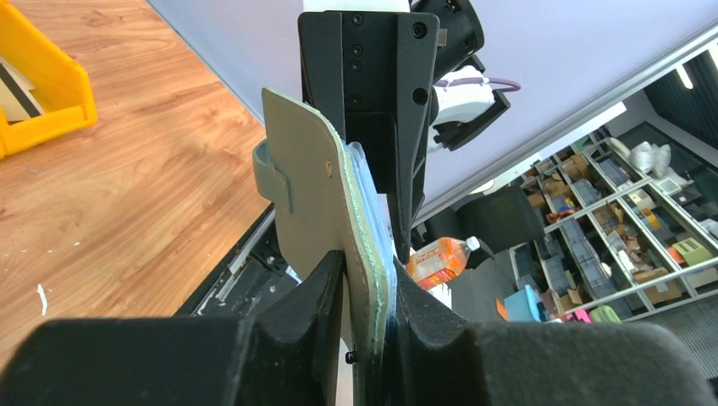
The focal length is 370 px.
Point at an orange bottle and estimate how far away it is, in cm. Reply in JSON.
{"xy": [437, 262], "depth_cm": 90.5}
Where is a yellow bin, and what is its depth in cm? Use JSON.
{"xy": [48, 68], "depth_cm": 44.8}
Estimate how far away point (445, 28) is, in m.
0.252
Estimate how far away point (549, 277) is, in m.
4.533
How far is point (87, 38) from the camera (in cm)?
58.4
